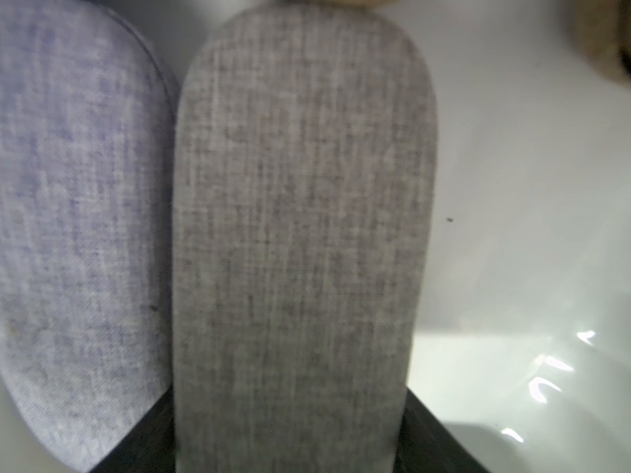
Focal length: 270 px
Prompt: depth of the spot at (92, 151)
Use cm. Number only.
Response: 4.9

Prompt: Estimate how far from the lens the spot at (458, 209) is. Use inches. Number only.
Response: 3.6

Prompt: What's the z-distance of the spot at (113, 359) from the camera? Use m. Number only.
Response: 0.063

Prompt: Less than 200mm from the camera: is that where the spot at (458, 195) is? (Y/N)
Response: Y

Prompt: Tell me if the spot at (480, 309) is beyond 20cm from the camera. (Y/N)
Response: N

